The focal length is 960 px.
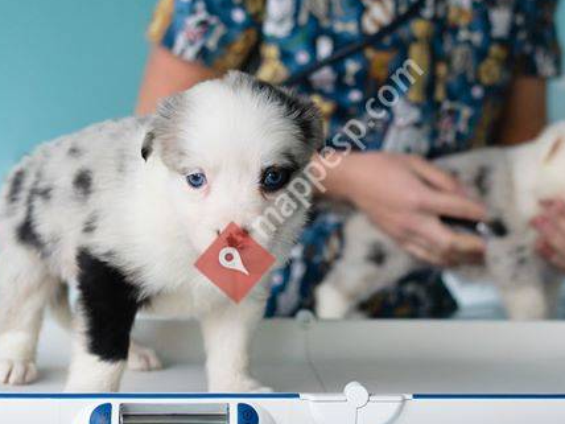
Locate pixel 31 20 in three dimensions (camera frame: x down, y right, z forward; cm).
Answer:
(-40, -53, 201)

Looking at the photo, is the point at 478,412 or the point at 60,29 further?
the point at 60,29

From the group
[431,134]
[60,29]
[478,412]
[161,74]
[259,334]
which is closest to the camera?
[478,412]

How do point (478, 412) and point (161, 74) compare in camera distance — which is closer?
point (478, 412)

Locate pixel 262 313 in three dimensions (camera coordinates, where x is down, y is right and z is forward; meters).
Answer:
(0.10, -0.02, 0.90)

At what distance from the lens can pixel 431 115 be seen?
1439mm

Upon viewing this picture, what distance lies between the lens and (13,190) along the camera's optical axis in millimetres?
915

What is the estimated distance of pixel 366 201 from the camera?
1.41 m

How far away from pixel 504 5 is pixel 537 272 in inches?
16.9

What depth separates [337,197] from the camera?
1.44 metres

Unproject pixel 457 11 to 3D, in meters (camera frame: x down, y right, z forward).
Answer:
(-0.30, 0.26, 1.42)

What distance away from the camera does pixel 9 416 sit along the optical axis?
723 mm

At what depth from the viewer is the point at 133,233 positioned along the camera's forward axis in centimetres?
78

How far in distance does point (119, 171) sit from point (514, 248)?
885 mm

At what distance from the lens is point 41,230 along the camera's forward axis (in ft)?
2.83

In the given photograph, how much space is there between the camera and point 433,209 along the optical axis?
1348 mm

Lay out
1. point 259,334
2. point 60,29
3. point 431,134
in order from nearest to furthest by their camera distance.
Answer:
point 259,334
point 431,134
point 60,29

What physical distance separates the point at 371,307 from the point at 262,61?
0.47 metres

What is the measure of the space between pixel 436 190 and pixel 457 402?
63 cm

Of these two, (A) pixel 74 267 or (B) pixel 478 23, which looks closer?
(A) pixel 74 267

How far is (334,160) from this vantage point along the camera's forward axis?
1118mm

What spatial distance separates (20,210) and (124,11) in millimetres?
1490

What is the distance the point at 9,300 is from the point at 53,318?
10cm
